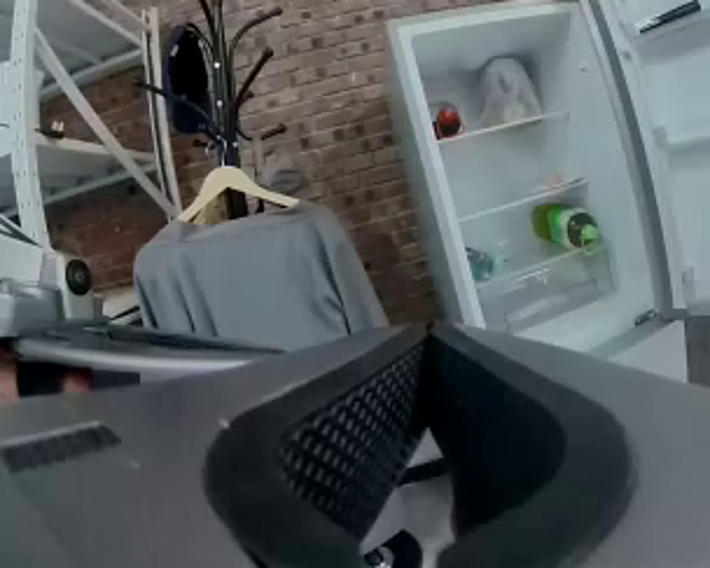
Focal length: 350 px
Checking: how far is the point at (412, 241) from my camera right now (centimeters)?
~124.9 centimeters

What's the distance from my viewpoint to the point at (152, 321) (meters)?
~0.757 meters

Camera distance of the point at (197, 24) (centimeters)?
~110.0 centimeters

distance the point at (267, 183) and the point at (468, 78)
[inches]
~26.8 inches

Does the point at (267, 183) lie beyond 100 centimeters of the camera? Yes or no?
no

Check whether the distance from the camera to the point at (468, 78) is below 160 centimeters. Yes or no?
yes

